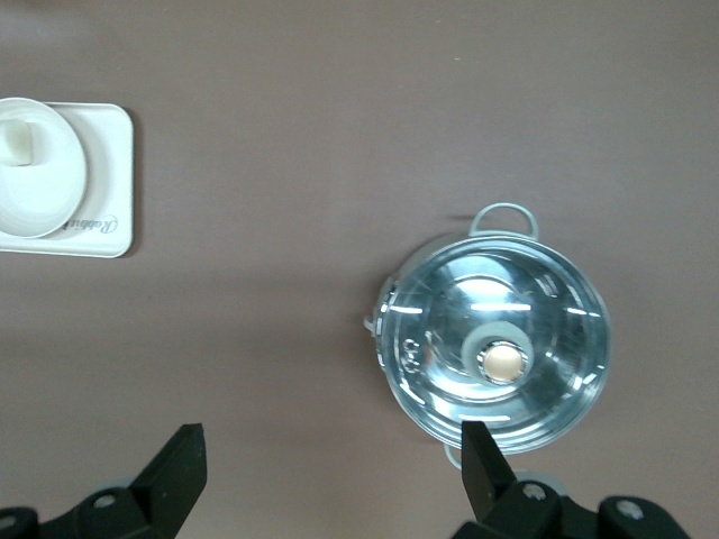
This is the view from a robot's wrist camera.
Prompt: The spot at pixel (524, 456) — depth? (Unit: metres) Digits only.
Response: 0.610

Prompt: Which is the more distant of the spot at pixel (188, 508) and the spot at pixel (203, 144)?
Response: spot at pixel (203, 144)

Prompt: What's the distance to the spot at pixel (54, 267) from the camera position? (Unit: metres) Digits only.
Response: 0.656

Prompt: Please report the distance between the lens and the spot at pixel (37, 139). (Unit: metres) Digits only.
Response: 0.631

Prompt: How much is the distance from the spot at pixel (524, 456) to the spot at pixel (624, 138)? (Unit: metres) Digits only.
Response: 0.451

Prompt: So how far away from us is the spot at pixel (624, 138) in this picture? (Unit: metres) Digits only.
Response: 0.559

